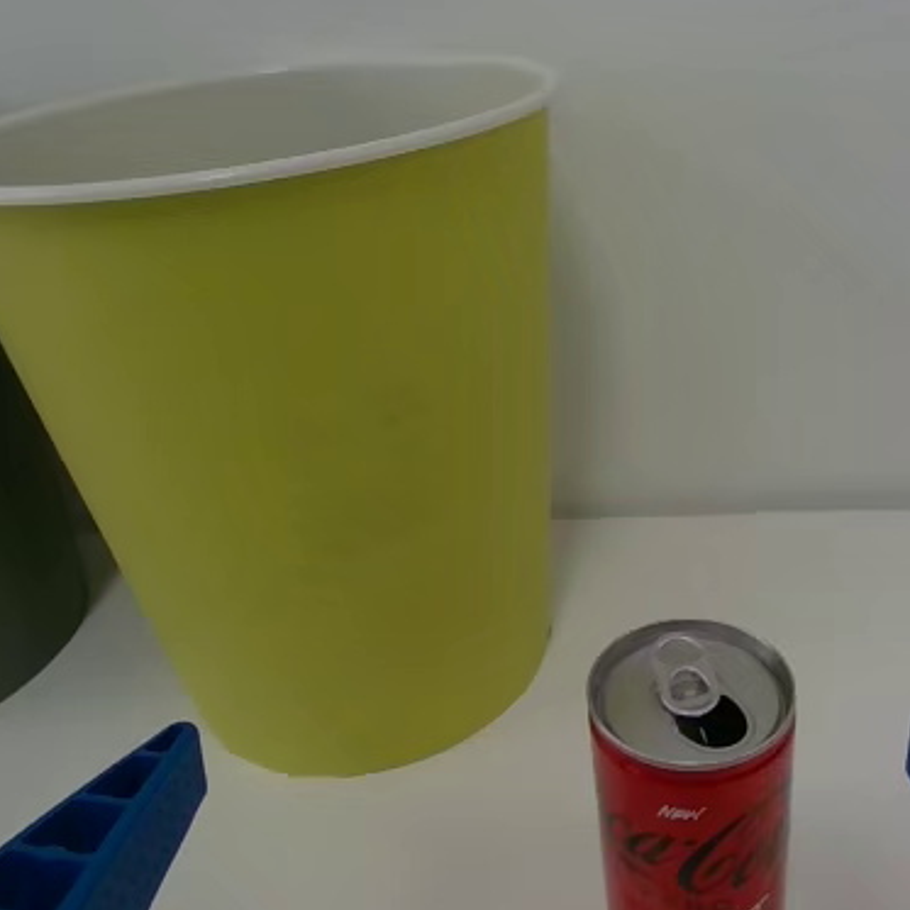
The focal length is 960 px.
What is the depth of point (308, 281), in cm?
25.0
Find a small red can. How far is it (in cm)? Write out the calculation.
Position in the image: (694, 757)
Edge pixels: (601, 812), (786, 812)
Size in pixels = 786 - 601 = 185 px
Actual size: about 4.7 cm
Distance = focal length * actual size / size in pixels = 960 * 4.7 / 185 = 24.4 cm
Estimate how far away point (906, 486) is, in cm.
48.7
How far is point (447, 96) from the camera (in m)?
0.381
